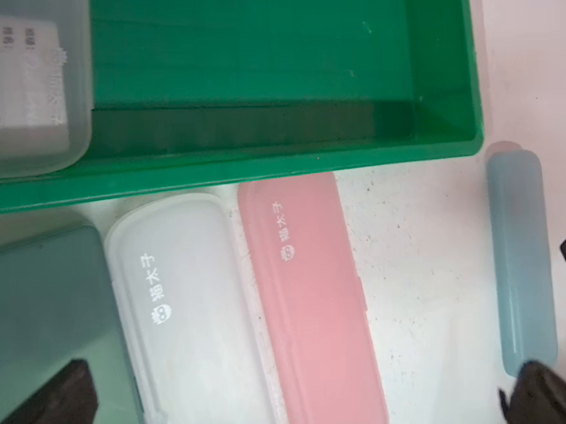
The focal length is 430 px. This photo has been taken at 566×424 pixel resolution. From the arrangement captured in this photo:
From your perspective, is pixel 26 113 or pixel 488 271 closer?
pixel 26 113

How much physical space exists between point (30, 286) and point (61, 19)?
12.8 cm

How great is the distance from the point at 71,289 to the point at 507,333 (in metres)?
0.402

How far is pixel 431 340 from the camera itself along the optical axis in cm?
40.0

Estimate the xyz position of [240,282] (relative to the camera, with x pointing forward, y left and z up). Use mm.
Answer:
(287, 26, -40)

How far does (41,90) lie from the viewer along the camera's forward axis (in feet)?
0.718

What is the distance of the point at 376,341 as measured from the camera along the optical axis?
36.7 centimetres

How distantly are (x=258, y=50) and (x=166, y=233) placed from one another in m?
0.135

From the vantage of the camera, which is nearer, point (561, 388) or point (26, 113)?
point (561, 388)

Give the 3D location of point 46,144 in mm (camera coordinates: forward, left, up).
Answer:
(222, 119, 33)

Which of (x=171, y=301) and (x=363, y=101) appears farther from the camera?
(x=363, y=101)

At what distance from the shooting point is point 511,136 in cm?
45.9

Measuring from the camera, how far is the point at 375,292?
365mm

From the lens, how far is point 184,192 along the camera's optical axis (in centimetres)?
27.4

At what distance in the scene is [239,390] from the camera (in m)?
0.292

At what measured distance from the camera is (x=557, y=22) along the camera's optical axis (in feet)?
1.664

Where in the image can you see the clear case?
(194, 350)

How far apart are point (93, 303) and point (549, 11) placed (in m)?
0.572
